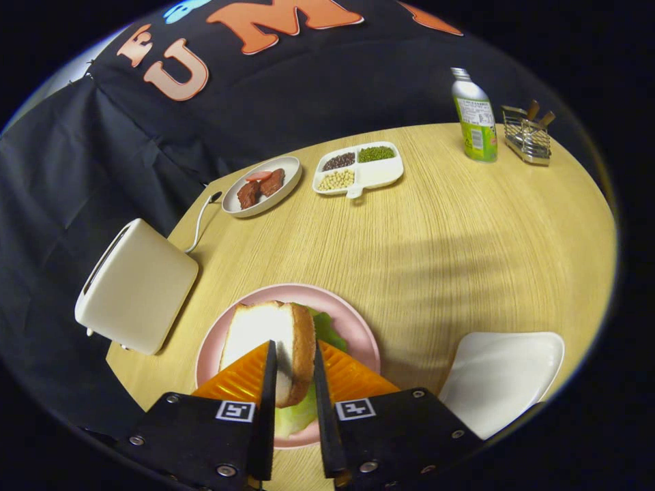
Comparing pixel column 158, row 346 with pixel column 435, row 139, the nearer to the camera is pixel column 158, row 346.
The range from the camera to pixel column 304, row 136 is 66.5 centimeters.
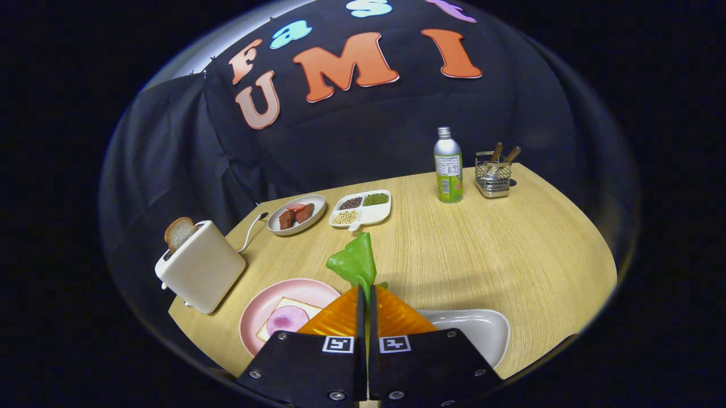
Comparing pixel column 389, row 134 with pixel column 527, row 202, the nearer to the camera is pixel column 527, row 202.
The range from the camera to pixel column 305, row 203 is 63.0 centimeters.
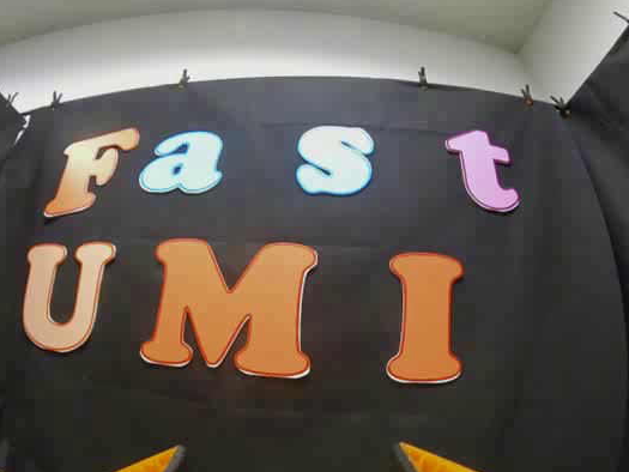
Comparing pixel column 12, row 238 with pixel column 533, row 65, the nearer to the camera is pixel column 12, row 238.
The range from the camera to pixel column 557, row 343 is 76.5 centimeters.
